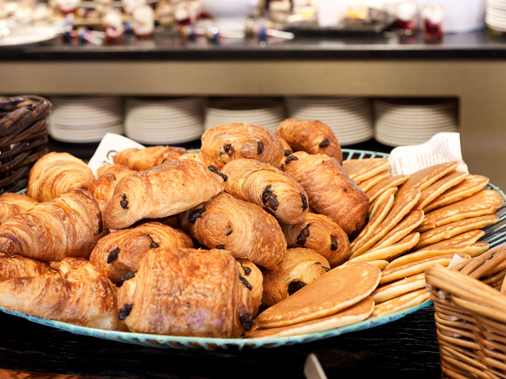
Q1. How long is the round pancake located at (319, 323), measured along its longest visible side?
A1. Probably 8.9 centimetres.

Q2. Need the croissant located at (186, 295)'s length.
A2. I'd say 9.1 centimetres.

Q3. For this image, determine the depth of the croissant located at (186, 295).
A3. Maybe 51.6 centimetres.

